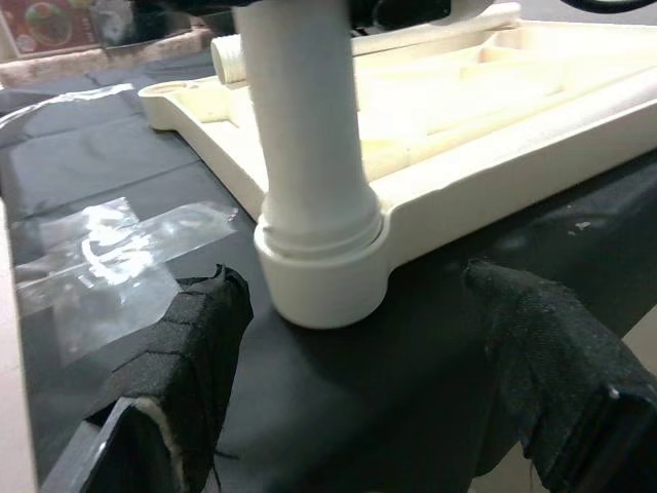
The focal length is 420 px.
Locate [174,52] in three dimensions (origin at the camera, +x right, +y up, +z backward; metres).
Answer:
(-0.381, 0.473, -1.012)

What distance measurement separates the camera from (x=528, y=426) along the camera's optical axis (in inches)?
2.91

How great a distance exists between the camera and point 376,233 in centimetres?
13.8

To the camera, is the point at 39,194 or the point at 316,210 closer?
the point at 316,210

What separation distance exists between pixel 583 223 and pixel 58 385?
223mm

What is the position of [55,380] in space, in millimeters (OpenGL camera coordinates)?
(-93, -45, -140)

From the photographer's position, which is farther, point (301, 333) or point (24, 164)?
point (24, 164)

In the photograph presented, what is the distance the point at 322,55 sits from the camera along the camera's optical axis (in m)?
0.107

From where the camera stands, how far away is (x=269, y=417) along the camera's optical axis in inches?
4.77

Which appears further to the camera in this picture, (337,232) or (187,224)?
(187,224)

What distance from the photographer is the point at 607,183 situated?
0.218 meters

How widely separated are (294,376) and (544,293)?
3.25 inches

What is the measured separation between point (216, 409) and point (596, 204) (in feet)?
0.670

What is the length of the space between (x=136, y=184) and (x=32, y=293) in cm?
11.3

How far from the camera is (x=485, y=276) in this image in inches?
3.77

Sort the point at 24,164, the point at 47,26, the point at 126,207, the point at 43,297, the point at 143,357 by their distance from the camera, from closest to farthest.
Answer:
the point at 143,357 < the point at 43,297 < the point at 126,207 < the point at 24,164 < the point at 47,26

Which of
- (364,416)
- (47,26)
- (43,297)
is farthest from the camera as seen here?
(47,26)

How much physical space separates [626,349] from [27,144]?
1.583ft

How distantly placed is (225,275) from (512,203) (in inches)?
5.68

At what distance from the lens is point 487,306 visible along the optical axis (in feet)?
0.304

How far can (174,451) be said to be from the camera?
63mm

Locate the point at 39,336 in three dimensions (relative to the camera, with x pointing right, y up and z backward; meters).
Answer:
(-0.113, -0.035, -0.161)

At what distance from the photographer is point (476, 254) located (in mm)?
175
